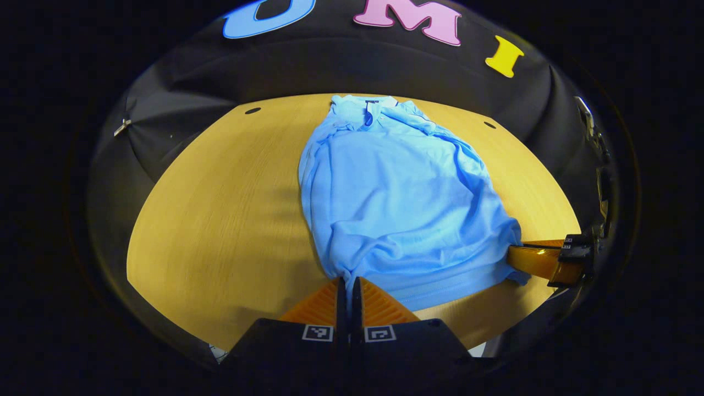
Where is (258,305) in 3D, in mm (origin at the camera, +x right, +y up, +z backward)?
(-90, -109, -119)

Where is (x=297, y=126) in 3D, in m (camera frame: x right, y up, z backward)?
(-0.119, 0.175, -0.319)

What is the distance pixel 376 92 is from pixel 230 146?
1.634ft

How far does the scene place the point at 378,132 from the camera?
295mm

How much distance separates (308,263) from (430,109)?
22.25 inches

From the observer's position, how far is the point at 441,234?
170 millimetres

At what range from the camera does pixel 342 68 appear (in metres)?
0.395

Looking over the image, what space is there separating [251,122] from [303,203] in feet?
1.117

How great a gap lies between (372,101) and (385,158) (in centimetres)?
32.2

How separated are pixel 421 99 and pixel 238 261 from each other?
0.722 metres

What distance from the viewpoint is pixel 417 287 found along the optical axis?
0.136 meters

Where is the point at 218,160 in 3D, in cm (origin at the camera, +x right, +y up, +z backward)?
(-25.7, 8.8, -24.9)

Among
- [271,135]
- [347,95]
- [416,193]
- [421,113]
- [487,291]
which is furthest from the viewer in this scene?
[347,95]

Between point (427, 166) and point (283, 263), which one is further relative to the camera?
point (427, 166)

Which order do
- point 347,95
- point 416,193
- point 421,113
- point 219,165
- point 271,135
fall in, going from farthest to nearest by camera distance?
point 347,95
point 421,113
point 271,135
point 219,165
point 416,193

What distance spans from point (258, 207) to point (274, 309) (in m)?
0.132

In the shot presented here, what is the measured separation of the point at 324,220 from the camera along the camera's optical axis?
176 mm

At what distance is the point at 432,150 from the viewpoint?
0.887ft

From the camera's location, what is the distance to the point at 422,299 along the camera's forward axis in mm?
129

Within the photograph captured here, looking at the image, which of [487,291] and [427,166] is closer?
[487,291]

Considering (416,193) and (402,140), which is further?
(402,140)

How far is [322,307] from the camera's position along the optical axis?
0.294 feet

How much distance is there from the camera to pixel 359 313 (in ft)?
0.280
